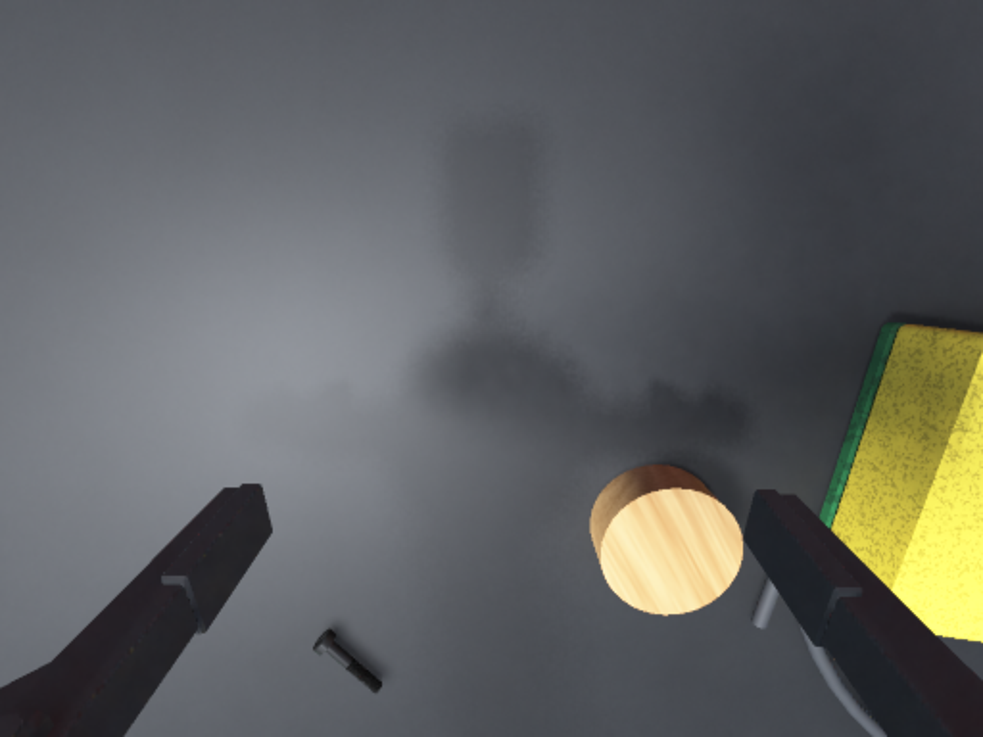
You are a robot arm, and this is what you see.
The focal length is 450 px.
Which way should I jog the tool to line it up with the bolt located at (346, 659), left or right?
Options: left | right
left
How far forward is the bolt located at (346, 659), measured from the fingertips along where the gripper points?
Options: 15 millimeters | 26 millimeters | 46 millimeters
46 millimeters
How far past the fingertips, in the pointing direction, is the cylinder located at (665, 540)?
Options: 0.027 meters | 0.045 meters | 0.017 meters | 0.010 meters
0.045 meters
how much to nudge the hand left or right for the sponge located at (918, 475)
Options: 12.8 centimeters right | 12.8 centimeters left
12.8 centimeters right
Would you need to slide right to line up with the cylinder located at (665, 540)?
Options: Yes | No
Yes
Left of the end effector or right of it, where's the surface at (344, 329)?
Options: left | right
left
